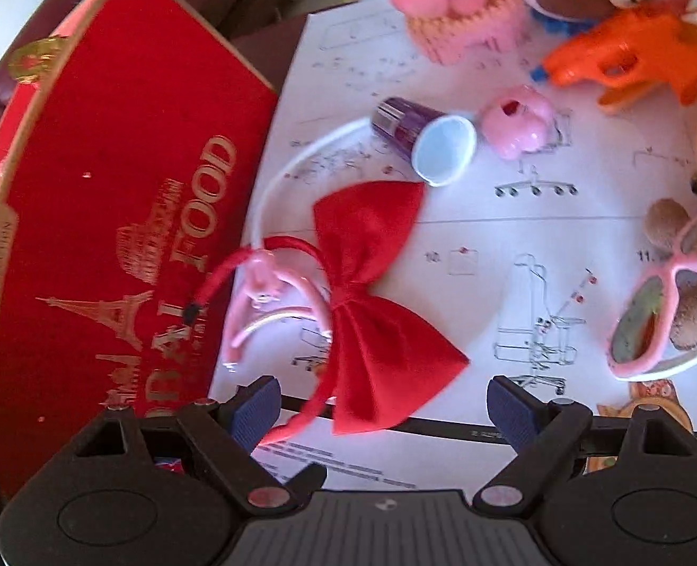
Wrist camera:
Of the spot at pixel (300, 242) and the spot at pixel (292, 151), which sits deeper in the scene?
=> the spot at pixel (292, 151)
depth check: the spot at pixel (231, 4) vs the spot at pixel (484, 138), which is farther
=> the spot at pixel (231, 4)
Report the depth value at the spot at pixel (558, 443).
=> approximately 6.7 cm
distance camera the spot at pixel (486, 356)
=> approximately 21.6 cm
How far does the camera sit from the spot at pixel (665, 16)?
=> approximately 13.9 cm
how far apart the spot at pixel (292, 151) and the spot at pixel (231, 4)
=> approximately 109.8 cm
